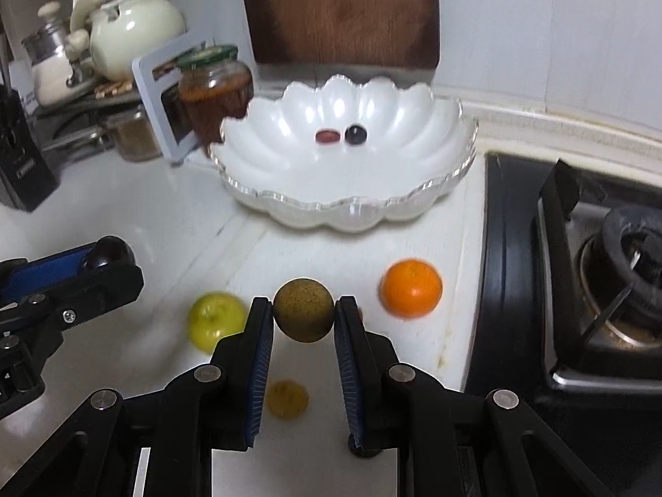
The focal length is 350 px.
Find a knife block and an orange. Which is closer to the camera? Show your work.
Knife block: at (19, 174), depth ≈ 44.8 cm
Orange: at (412, 284), depth ≈ 23.3 cm
Compare the depths: 23.3 < 44.8
Closer to the camera: orange
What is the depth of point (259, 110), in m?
0.439
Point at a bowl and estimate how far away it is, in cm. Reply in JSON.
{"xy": [271, 161], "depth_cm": 42.5}
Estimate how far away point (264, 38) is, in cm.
46.2
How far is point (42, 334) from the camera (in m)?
0.083
